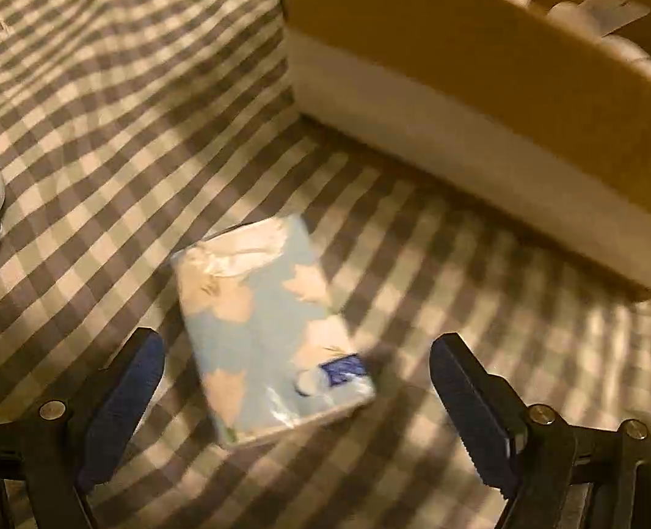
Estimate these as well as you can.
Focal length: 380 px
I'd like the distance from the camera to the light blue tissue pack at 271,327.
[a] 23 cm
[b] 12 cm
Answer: [b] 12 cm
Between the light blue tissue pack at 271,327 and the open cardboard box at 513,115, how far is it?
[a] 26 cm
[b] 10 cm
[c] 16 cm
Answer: [b] 10 cm
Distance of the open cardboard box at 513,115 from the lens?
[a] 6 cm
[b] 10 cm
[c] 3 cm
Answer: [b] 10 cm
